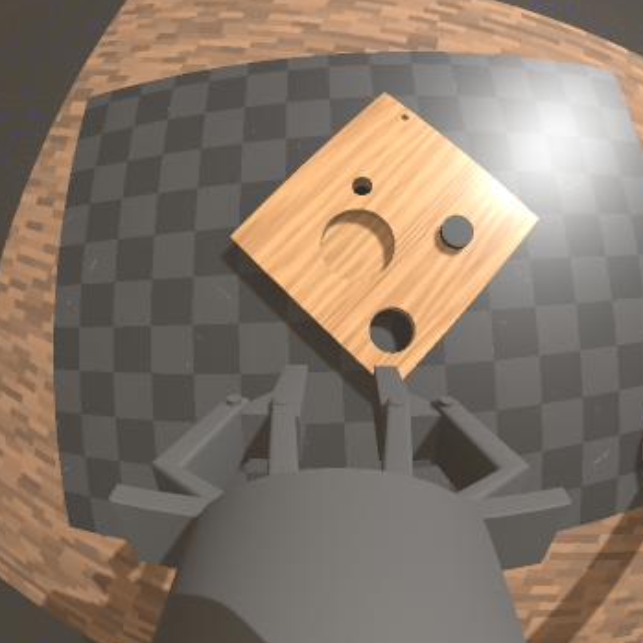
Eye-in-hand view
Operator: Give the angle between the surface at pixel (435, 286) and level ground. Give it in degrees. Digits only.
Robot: 0
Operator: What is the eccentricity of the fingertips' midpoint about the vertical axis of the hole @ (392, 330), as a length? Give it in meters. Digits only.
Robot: 0.040
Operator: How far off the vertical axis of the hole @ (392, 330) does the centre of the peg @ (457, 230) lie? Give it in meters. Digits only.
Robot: 0.079
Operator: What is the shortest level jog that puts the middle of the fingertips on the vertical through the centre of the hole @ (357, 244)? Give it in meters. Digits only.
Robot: 0.085
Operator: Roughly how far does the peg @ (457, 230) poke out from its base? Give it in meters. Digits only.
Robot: 0.007
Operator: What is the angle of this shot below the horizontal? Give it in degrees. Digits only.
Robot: 83
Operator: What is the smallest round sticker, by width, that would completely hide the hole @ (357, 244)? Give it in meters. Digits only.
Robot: 0.050
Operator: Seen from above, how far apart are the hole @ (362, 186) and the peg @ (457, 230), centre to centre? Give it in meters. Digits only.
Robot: 0.072
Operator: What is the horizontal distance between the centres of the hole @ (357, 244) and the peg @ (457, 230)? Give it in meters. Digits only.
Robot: 0.067
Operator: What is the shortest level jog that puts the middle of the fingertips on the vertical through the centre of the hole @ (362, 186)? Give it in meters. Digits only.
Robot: 0.127
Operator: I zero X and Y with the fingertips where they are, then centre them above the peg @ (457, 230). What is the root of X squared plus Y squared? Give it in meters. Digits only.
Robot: 0.118
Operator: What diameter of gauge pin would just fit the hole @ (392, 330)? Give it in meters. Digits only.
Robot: 0.030
